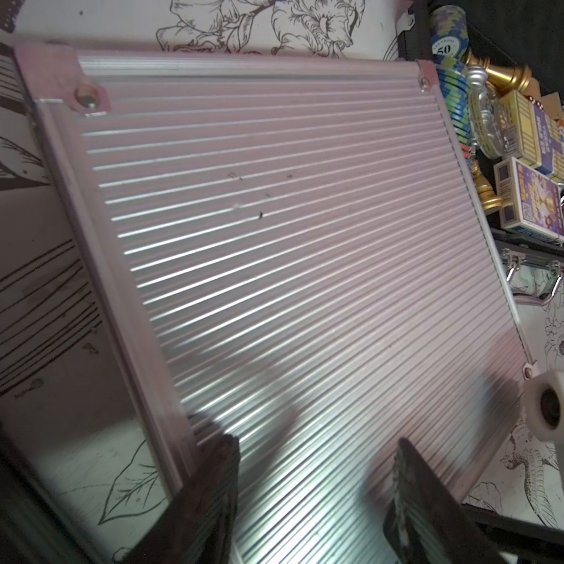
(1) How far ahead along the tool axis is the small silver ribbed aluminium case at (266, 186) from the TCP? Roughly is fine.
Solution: 6 cm
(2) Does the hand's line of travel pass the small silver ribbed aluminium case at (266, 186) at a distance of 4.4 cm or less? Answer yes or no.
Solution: no
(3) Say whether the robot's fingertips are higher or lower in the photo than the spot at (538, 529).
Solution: higher
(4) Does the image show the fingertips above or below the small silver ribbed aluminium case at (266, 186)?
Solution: below
